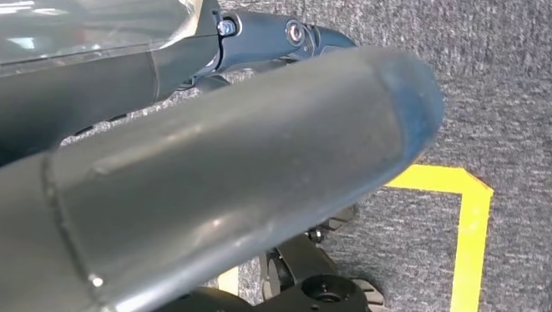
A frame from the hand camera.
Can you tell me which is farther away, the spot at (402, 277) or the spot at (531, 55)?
the spot at (402, 277)
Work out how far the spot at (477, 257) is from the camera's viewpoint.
about 235 mm
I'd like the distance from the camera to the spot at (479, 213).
about 231 mm
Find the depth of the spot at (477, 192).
about 230 mm
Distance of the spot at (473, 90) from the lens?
about 223 mm
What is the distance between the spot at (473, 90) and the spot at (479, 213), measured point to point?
about 79 mm
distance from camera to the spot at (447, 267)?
about 240 mm
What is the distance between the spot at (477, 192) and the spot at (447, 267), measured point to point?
about 54 mm
